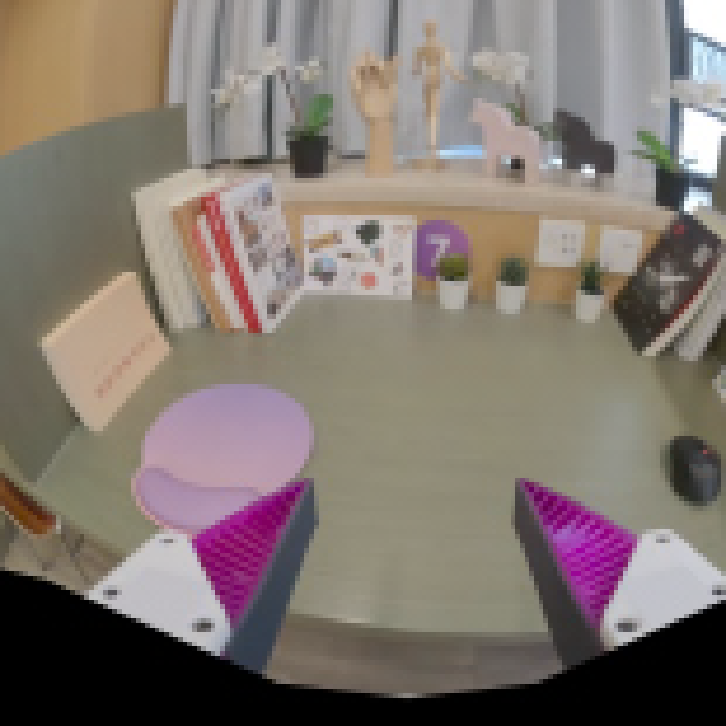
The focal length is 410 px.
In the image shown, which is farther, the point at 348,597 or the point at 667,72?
the point at 667,72

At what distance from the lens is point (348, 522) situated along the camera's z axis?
393 mm

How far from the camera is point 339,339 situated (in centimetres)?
66.1

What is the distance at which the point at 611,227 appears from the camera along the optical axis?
24.08 inches

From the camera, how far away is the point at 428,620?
30.0 centimetres

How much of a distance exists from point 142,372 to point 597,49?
1230 millimetres

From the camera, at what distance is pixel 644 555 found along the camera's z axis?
8.1cm

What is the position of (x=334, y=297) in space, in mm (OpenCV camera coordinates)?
(-55, -124, 777)

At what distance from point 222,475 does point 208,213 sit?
389mm

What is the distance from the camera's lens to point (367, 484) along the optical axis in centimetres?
43.1

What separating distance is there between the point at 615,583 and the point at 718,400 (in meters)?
0.618

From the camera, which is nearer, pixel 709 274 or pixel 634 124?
pixel 709 274

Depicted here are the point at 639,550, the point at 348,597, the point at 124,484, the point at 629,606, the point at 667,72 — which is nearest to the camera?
the point at 629,606

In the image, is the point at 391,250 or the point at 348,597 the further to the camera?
the point at 391,250

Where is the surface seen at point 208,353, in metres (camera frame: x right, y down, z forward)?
(-0.258, -0.012, 0.650)

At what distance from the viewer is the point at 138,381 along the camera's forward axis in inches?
22.91

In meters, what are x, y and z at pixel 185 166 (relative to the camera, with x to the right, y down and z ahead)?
(-0.361, -0.372, 0.682)

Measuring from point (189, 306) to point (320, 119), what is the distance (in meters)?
0.436

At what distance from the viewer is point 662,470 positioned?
38.4 cm

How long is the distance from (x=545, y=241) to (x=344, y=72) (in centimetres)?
65.4

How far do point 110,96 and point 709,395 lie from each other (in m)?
1.419

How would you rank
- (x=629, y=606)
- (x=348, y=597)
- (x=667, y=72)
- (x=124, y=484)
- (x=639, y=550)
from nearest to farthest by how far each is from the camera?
(x=629, y=606), (x=639, y=550), (x=348, y=597), (x=124, y=484), (x=667, y=72)

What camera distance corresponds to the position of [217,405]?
1.763ft
